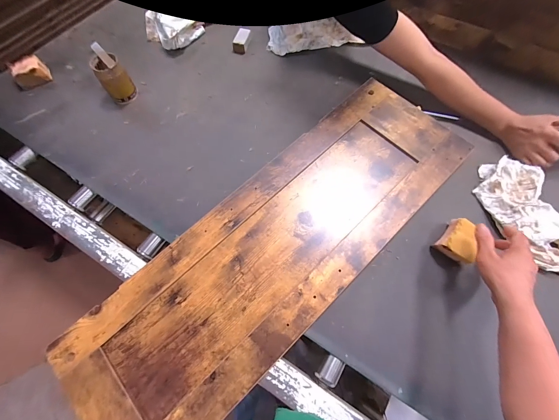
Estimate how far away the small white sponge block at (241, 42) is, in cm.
72.7
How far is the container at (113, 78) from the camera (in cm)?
61.5
